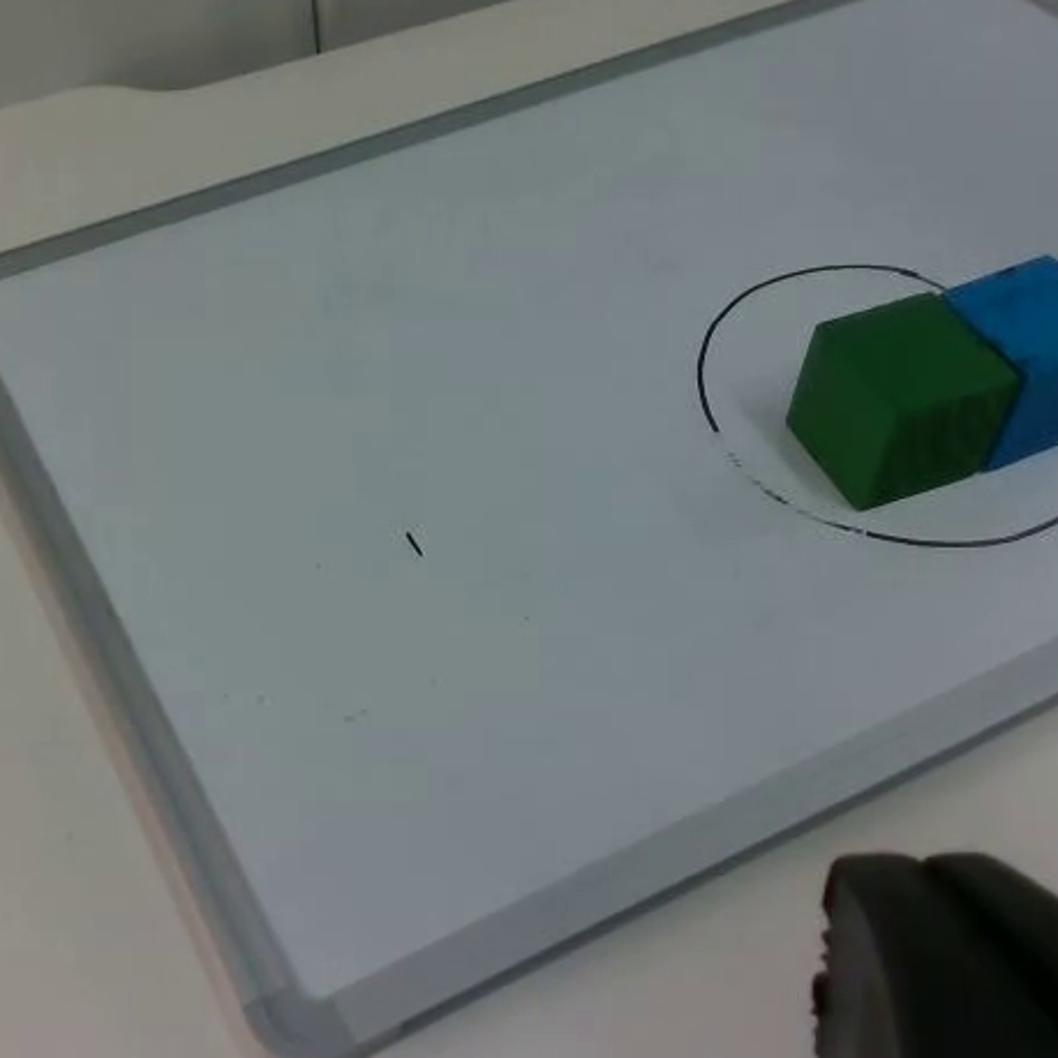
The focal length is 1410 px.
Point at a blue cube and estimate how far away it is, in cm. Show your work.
Location: (1036, 361)
Endpoints: (1013, 265), (1055, 445)
Size in pixels = sqrt((1055 - 1013)^2 + (445 - 265)^2) = 185 px
Actual size: about 6.7 cm
Depth = focal length * actual size / size in pixels = 1410 * 6.7 / 185 = 51.1 cm
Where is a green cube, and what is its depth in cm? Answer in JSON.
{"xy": [897, 403], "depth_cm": 47.7}
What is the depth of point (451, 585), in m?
0.496
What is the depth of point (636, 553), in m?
0.502
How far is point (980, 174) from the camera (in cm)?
63.9
